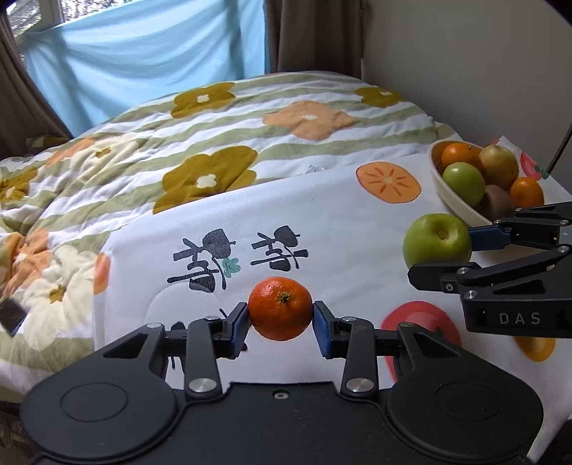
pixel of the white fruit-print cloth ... x=340, y=228
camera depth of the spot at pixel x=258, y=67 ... 1.26 m
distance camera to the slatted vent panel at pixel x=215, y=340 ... no slatted vent panel visible
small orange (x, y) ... x=280, y=308
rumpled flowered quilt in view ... yep
